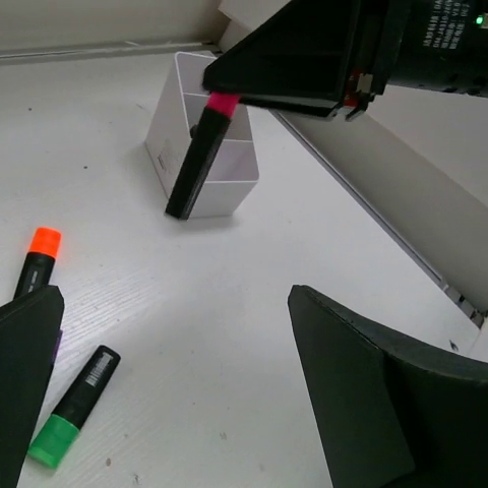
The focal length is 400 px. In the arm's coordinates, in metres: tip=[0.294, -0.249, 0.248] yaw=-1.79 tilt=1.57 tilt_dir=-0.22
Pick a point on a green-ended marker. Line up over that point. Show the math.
Green-ended marker: pixel (73, 407)
Going straight down, the gripper lands at: (77, 439)
Error right in the picture ≈ -0.009 m
Error up in the picture ≈ 0.021 m
Picture right, in the arm's axes = (cos(yaw), sin(yaw)) = (cos(-1.79), sin(-1.79)) = (-0.217, -0.976)
Picture up, in the arm's axes = (-sin(yaw), cos(yaw)) = (0.976, -0.217)
Move = error right × picture right + error up × picture up = -0.009 × (-0.217, -0.976) + 0.021 × (0.976, -0.217) = (0.022, 0.004) m
Goal = tip + move = (0.294, -0.249) + (0.022, 0.004) = (0.316, -0.245) m
Distance to move = √(0.022² + 0.004²) = 0.022 m
Lined up already (within 0.02 m)? 0.022 ≥ 0.02, so no
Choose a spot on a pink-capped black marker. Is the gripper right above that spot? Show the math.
Pink-capped black marker: pixel (200, 158)
Going straight down, the gripper lands at: (77, 439)
Error right in the picture ≈ 0.024 m
Error up in the picture ≈ 0.121 m
Picture right, in the arm's axes = (cos(yaw), sin(yaw)) = (cos(-1.79), sin(-1.79)) = (-0.217, -0.976)
Picture up, in the arm's axes = (-sin(yaw), cos(yaw)) = (0.976, -0.217)
Move = error right × picture right + error up × picture up = 0.024 × (-0.217, -0.976) + 0.121 × (0.976, -0.217) = (0.113, -0.050) m
Goal = tip + move = (0.294, -0.249) + (0.113, -0.050) = (0.407, -0.299) m
Distance to move = √(0.113² + (-0.050)²) = 0.124 m
Lined up (within 0.02 m)? 0.124 ≥ 0.02, so no
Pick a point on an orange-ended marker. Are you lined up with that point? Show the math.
Orange-ended marker: pixel (36, 262)
Going straight down, the gripper lands at: (77, 439)
Error right in the picture ≈ -0.067 m
Error up in the picture ≈ 0.145 m
Picture right, in the arm's axes = (cos(yaw), sin(yaw)) = (cos(-1.79), sin(-1.79)) = (-0.217, -0.976)
Picture up, in the arm's axes = (-sin(yaw), cos(yaw)) = (0.976, -0.217)
Move = error right × picture right + error up × picture up = -0.067 × (-0.217, -0.976) + 0.145 × (0.976, -0.217) = (0.156, 0.034) m
Goal = tip + move = (0.294, -0.249) + (0.156, 0.034) = (0.450, -0.215) m
Distance to move = √(0.156² + 0.034²) = 0.160 m
Lined up (within 0.02 m)? 0.160 ≥ 0.02, so no
